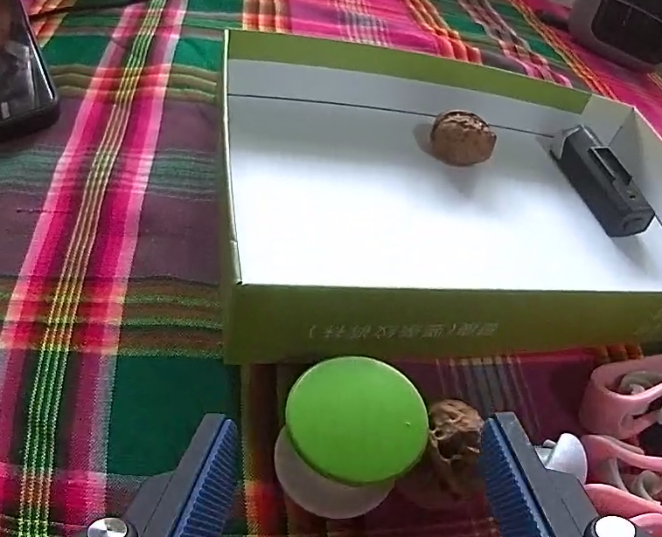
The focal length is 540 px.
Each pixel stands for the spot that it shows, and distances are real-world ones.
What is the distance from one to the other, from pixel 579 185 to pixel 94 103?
24.0 centimetres

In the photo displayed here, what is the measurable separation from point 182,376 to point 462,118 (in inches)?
6.35

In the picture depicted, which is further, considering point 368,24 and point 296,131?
point 368,24

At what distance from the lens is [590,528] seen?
68 millimetres

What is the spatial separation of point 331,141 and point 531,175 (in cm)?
10.2

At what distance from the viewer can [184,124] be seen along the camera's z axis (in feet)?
0.722

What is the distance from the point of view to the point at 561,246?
0.223 metres

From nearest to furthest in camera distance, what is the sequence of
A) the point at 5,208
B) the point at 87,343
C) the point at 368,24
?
the point at 87,343 < the point at 5,208 < the point at 368,24

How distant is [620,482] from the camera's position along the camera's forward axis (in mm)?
138

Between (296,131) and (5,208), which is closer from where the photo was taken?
(5,208)

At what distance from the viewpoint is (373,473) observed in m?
0.110

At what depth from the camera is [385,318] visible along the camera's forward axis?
5.65 inches

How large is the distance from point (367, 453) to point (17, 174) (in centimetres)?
16.6

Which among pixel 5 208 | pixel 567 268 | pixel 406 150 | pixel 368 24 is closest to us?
pixel 5 208

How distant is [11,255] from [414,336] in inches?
5.30

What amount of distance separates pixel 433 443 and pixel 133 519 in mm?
73

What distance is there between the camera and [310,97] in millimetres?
247

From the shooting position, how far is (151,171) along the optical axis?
0.649 ft

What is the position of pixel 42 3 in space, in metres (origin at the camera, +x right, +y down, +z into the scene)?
(-0.187, -0.171, 0.280)

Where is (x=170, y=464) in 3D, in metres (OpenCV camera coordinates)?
(-0.042, 0.051, 0.130)

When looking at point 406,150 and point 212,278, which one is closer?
point 212,278

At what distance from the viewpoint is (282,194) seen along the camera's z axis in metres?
0.203

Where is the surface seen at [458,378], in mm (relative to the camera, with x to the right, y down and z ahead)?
(41, 35, 167)
